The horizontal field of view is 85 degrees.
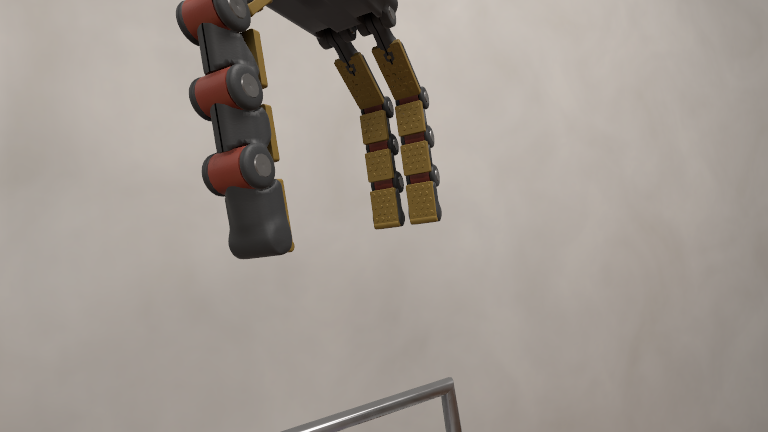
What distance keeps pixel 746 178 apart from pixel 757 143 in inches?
6.58

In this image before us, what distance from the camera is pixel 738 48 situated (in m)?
1.67

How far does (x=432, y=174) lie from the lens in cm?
26.9

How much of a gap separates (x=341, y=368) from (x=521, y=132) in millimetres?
841

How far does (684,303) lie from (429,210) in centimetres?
160.4

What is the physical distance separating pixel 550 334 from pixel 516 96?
28.29 inches

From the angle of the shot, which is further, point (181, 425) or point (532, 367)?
point (532, 367)

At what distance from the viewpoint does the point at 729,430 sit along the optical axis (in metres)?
1.51

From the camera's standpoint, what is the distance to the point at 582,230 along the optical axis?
1.32 m

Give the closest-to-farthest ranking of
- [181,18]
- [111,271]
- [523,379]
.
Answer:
[181,18]
[111,271]
[523,379]

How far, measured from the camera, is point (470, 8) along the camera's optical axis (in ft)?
4.00

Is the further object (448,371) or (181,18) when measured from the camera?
(448,371)

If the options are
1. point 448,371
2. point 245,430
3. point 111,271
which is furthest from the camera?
point 448,371

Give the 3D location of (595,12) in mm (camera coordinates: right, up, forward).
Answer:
(704, 678, 1397)

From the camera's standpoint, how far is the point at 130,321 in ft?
2.85

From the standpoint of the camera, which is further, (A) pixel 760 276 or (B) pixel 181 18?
(A) pixel 760 276

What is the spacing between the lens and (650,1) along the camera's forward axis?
1497mm

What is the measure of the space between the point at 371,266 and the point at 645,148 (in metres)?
1.07

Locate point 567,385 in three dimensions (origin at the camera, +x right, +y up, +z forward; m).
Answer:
(0.552, -0.510, 1.261)

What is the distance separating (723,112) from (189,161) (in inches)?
73.99

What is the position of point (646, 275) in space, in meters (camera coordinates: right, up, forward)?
(0.881, -0.200, 1.407)

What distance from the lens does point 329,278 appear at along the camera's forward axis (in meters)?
1.02

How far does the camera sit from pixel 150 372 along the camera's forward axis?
87.6 cm
